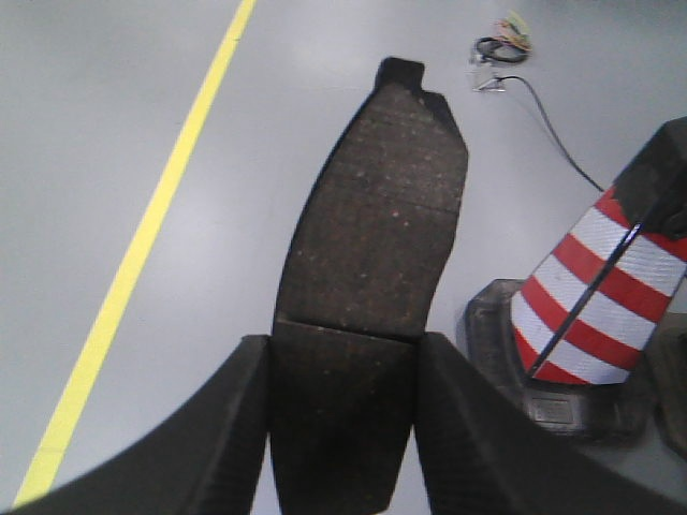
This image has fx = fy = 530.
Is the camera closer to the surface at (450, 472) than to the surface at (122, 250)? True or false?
True
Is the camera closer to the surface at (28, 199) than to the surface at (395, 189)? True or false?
False
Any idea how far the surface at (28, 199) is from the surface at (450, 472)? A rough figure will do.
A straight line from the surface at (28, 199) to the surface at (450, 472) would be 166 cm long.
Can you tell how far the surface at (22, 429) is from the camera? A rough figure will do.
The surface at (22, 429) sits 107 cm from the camera.
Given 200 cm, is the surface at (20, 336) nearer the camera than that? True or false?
True
